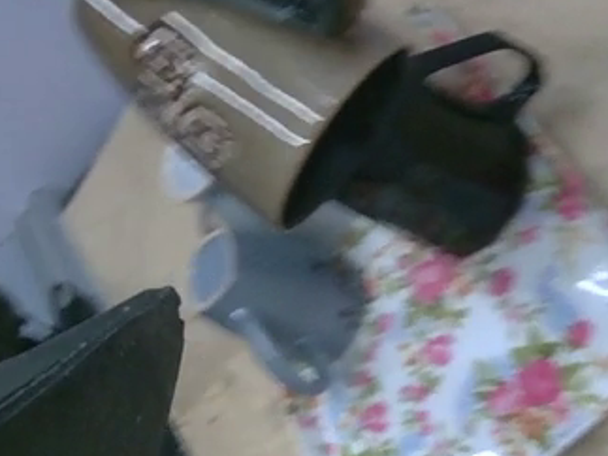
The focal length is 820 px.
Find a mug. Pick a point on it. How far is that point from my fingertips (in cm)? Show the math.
Where the fingertips would meet: pixel (405, 346), depth ≈ 14.8 cm
Mug: pixel (281, 294), depth ≈ 43.5 cm
Forward = object depth - fingertip depth = 43.5 - 14.8 = 28.7 cm
Right of the fingertips ≈ -7.0 cm
Down from the fingertips ≈ 2.3 cm
Total distance = √(forward² + right² + down²) = √(28.7² + (-7.0)² + 2.3²) = 29.6 cm
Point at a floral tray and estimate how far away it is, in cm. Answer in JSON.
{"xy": [497, 355], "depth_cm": 40.5}
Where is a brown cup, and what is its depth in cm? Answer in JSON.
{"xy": [258, 91], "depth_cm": 20.4}
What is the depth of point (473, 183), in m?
0.402
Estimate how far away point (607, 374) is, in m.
0.366
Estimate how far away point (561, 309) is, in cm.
39.1
